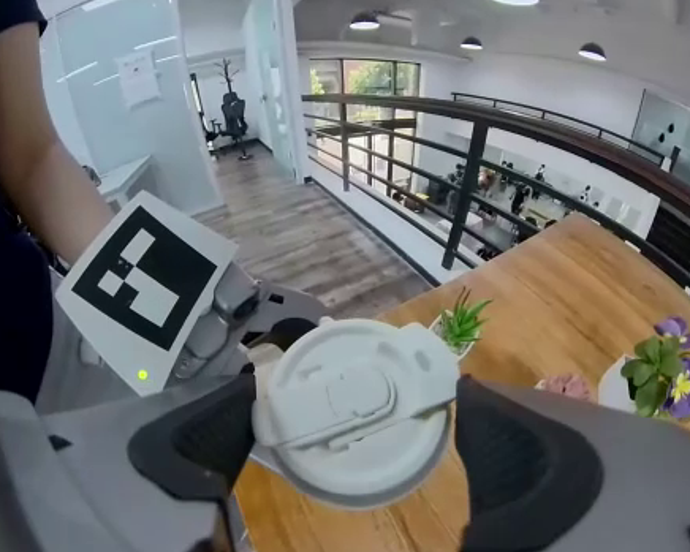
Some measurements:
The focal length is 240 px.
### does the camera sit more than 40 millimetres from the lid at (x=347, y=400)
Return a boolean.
true

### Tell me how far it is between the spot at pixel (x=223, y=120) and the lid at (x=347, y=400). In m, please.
4.832 metres or so.

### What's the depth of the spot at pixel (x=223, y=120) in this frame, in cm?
I'd estimate 346.2 centimetres.

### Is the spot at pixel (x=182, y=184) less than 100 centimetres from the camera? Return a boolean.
false

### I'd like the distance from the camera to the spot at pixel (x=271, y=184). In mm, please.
Around 2562 millimetres.

